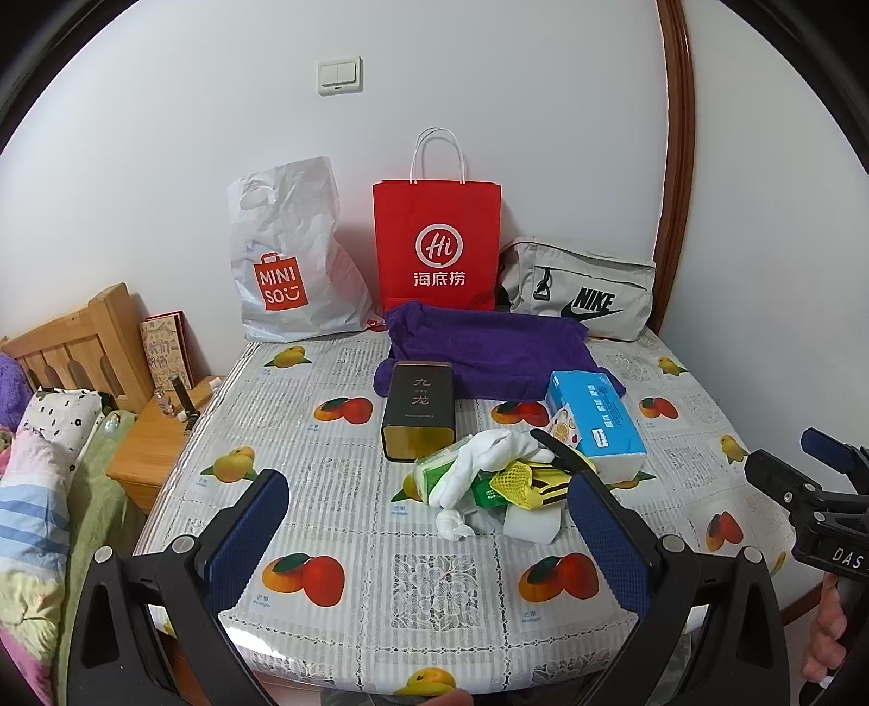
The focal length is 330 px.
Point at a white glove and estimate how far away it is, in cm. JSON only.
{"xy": [490, 449], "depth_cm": 27.7}
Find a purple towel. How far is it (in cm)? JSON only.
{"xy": [505, 356], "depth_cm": 55.7}
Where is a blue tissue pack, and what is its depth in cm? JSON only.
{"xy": [590, 417], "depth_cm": 36.1}
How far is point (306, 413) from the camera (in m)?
0.449
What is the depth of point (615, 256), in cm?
59.2
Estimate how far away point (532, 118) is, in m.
0.524
